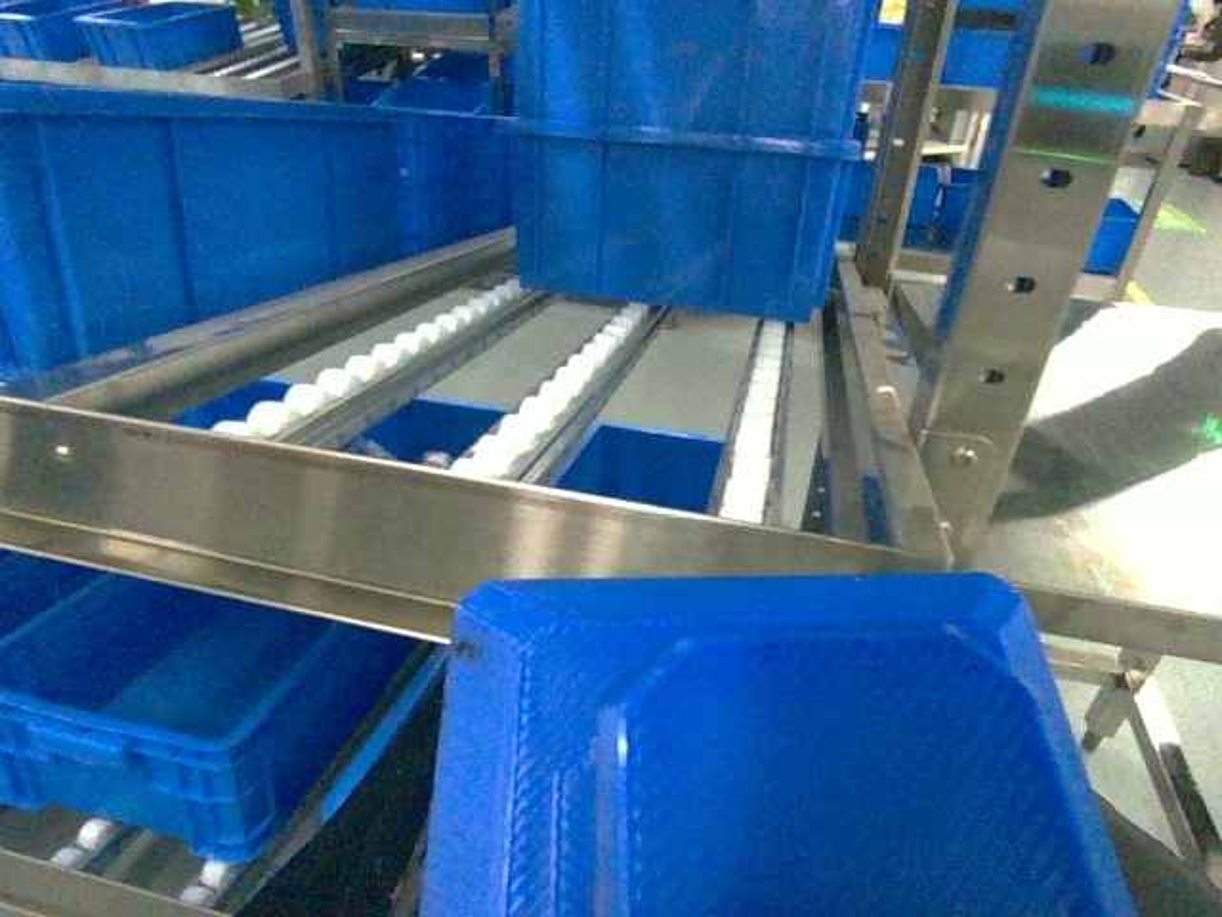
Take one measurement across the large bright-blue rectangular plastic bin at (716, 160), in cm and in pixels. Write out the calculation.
Real span ≈ 32.2 cm
Endpoints: (516, 160), (850, 160)
Apparent span = 850 − 516 = 334 px
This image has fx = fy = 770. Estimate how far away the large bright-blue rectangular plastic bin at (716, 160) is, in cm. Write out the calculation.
Distance = focal length × real span / apparent span = 770 × 32.2 / 334 = 74.2 cm
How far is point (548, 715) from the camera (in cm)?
6.9
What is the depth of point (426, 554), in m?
0.380
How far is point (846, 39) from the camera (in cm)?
66.2
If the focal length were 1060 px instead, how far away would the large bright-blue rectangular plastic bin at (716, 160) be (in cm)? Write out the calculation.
Distance = focal length × real span / apparent span = 1060 × 32.2 / 334 = 102.2 cm
